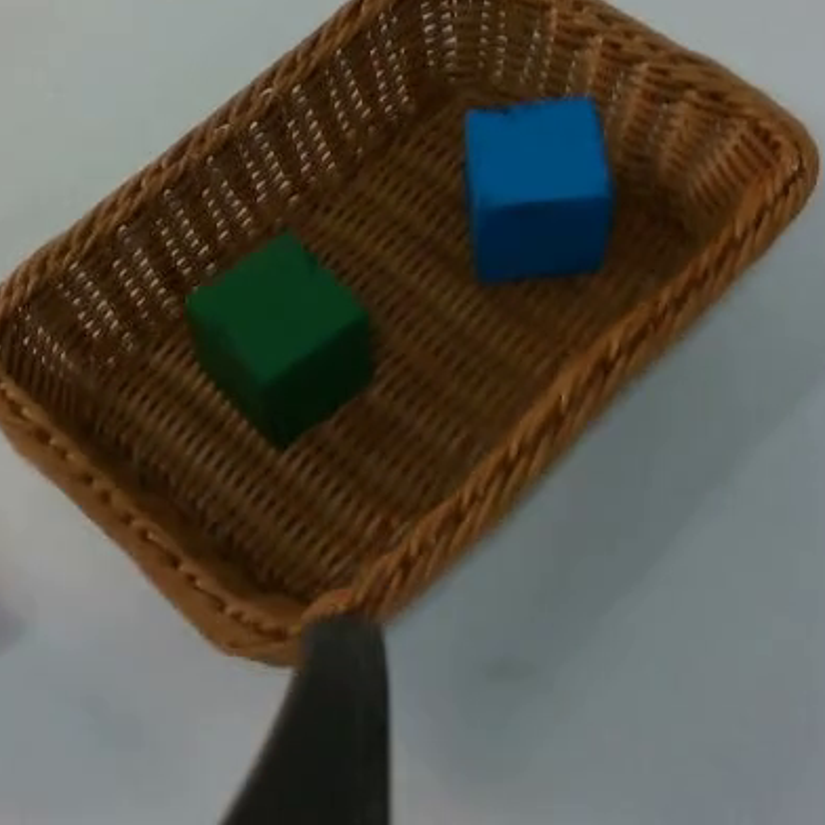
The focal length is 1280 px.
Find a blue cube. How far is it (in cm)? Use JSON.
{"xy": [539, 177], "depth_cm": 48.2}
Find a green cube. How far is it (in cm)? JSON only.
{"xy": [280, 331], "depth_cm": 45.9}
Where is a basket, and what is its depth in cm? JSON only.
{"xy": [337, 146], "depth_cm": 55.2}
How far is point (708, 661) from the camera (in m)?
0.444
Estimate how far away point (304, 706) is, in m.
0.096
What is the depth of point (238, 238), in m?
0.536
